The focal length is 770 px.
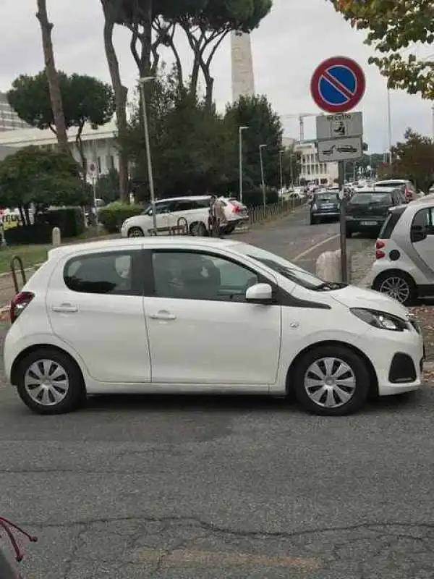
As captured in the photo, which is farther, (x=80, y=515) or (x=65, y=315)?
(x=65, y=315)

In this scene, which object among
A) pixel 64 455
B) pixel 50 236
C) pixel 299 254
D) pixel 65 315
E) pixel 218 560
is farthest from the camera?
pixel 50 236

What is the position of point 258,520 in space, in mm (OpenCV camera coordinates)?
(225, 1253, 4148)

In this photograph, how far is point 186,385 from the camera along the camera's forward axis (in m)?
6.38

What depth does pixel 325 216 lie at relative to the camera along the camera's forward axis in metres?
36.4

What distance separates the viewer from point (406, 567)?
11.6 ft

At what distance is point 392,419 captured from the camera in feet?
19.8

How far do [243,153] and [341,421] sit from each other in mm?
55849

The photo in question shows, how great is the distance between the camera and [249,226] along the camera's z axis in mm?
39594

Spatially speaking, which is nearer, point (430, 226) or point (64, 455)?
point (64, 455)

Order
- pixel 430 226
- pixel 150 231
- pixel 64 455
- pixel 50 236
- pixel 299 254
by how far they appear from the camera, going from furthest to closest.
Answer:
1. pixel 50 236
2. pixel 150 231
3. pixel 299 254
4. pixel 430 226
5. pixel 64 455

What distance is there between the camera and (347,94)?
29.0ft

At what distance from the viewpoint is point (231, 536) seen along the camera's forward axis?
3963mm

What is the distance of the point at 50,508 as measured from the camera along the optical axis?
177 inches

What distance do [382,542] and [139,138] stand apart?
40068 mm

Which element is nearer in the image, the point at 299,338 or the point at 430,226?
the point at 299,338

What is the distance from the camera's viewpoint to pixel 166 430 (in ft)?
19.7

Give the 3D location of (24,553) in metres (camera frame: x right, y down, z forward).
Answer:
(-0.98, 1.34, 3.89)

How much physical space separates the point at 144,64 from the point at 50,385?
42283 mm

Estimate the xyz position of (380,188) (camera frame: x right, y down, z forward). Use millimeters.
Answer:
(5398, -3339, 25328)

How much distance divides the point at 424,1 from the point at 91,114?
54524 mm

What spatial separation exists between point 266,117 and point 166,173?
2355 cm

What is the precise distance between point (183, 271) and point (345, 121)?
3.55 meters
